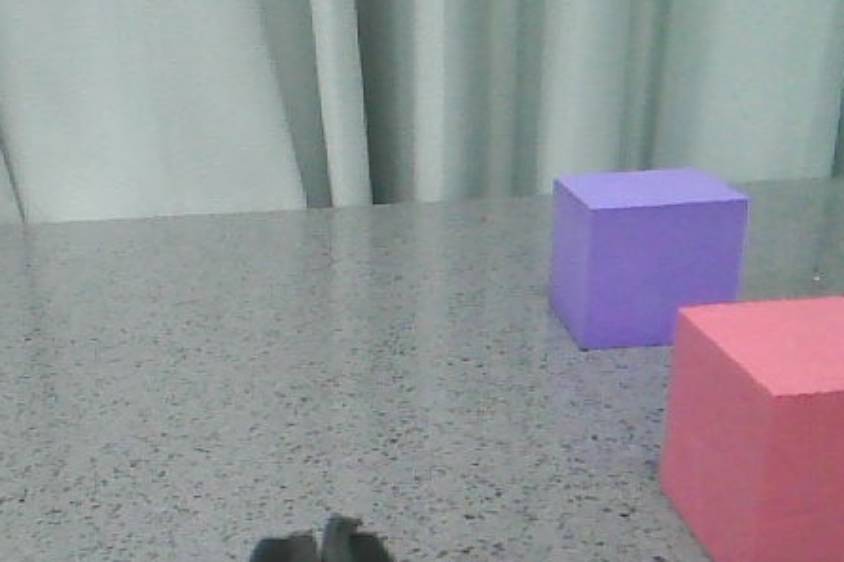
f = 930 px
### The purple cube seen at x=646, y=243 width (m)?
0.078

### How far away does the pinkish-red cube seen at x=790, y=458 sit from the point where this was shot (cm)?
21.6

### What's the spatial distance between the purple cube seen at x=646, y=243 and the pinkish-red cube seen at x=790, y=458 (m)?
0.166

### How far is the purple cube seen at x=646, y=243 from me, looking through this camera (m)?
0.364

